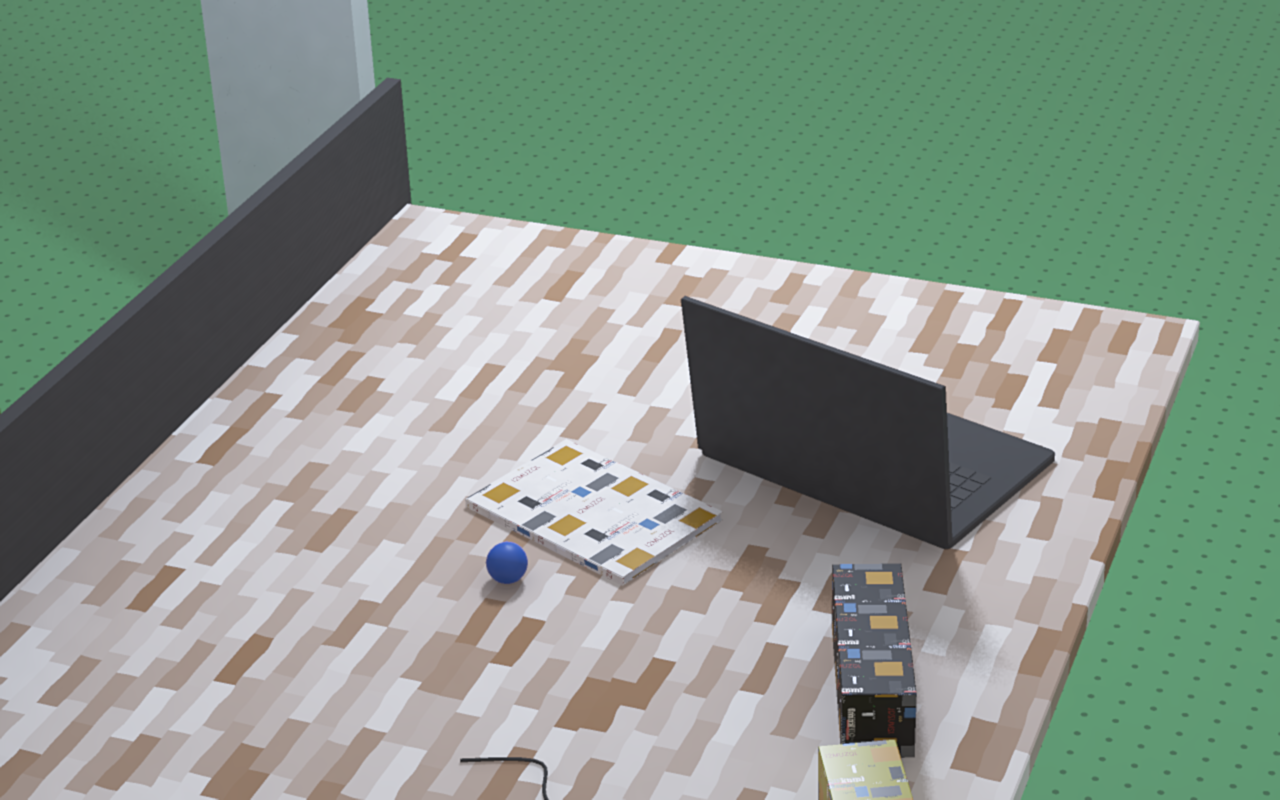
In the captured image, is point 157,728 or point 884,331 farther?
point 884,331

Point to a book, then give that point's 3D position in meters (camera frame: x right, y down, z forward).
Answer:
(594, 511), at (-0.048, 0.117, 2.621)

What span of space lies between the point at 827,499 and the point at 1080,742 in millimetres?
1028

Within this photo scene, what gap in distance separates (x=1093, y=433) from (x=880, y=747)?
684mm

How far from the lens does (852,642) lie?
7.558ft

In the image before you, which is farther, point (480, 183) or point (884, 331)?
point (480, 183)

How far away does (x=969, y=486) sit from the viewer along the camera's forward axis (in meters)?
2.637

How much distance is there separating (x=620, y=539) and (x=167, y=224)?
263.3 cm

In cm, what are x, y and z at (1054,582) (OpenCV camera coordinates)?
(41.7, 18.4, 250.3)

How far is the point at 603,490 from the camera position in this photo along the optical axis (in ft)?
8.714

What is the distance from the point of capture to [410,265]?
314.0 centimetres

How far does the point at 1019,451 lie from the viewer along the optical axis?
2695mm

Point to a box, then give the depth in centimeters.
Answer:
(873,656), 228.4 centimeters

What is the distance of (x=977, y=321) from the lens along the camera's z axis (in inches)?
116.94

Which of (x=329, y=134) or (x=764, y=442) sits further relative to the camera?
(x=329, y=134)

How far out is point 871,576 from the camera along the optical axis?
7.854ft

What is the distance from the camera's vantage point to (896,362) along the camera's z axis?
9.490ft

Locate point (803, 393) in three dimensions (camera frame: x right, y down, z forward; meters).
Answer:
(0.169, -0.007, 2.566)

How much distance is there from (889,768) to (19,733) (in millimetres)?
822
